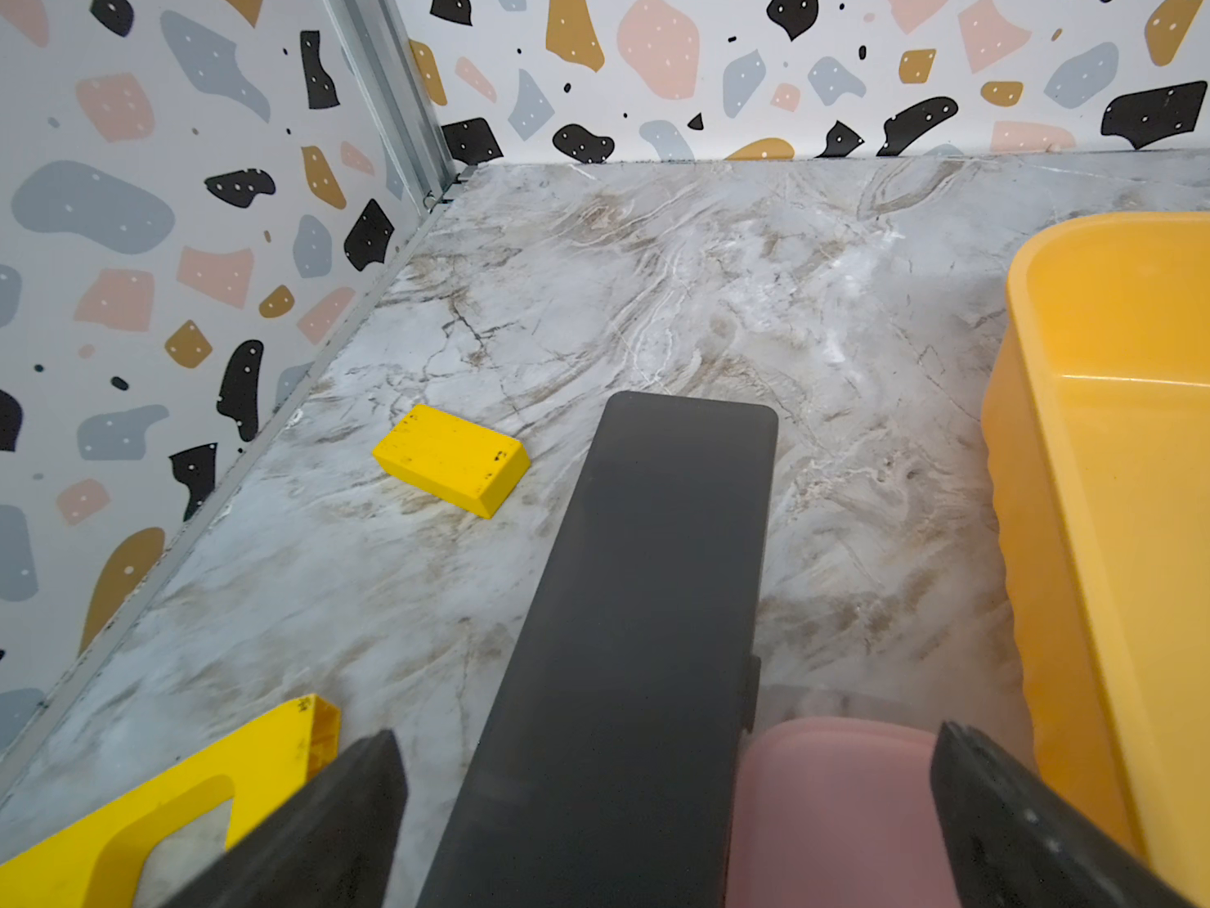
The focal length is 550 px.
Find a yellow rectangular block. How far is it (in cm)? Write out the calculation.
Location: (450, 456)
Opposite edges: (434, 494), (468, 421)
Apparent size = sqrt((468 - 434)**2 + (494 - 421)**2) = 81 px
True size ~ 3.2 cm
Depth = focal length * true size / apparent size = 550 * 3.2 / 81 = 21.7 cm
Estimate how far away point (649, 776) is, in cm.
13.8
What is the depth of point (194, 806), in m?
0.157
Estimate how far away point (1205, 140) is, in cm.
36.2
